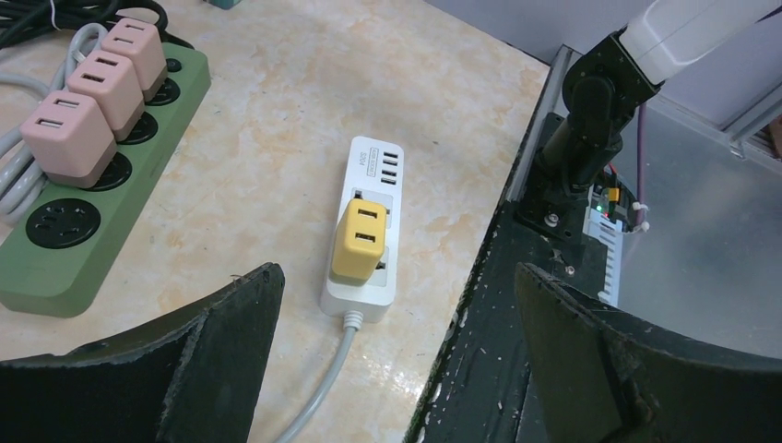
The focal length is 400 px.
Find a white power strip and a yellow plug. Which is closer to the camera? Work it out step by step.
White power strip: pixel (375, 157), depth ~ 34.6 cm
Yellow plug: pixel (360, 244), depth ~ 23.8 cm
Comparison: 23.8 < 34.6
Closer to the camera: yellow plug
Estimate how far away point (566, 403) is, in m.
0.103
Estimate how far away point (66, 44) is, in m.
0.361
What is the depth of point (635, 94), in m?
0.326
